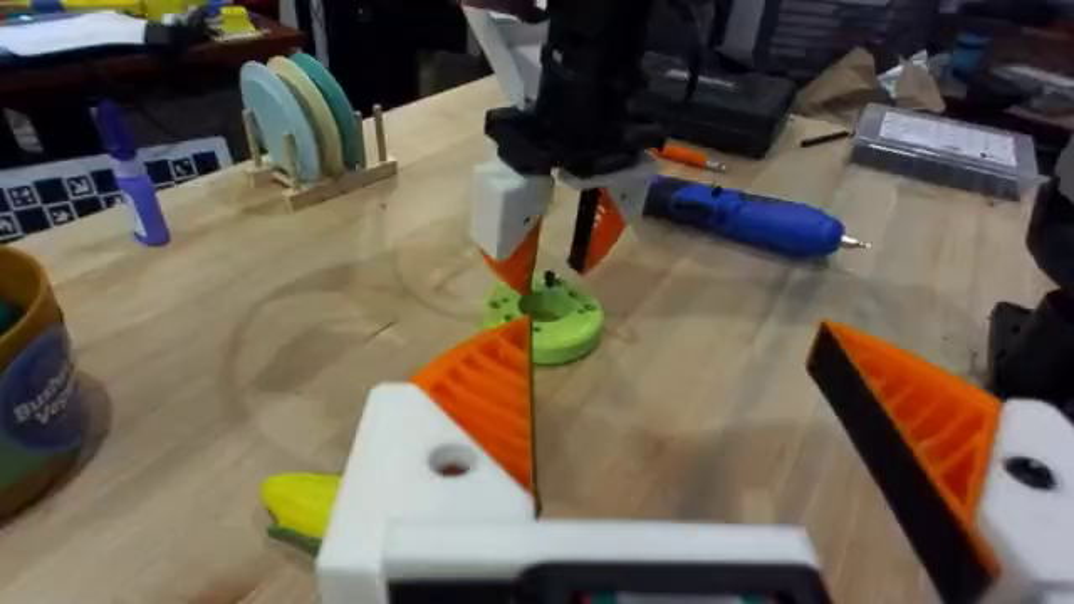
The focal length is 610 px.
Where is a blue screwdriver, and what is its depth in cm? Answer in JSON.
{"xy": [737, 218], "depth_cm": 56.4}
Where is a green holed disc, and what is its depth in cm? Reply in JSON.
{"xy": [546, 322], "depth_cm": 43.5}
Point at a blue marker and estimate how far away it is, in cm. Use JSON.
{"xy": [130, 177], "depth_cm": 49.2}
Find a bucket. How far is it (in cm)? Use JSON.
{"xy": [26, 403], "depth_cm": 28.9}
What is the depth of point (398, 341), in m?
0.439
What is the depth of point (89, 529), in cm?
30.9
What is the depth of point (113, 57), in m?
1.232
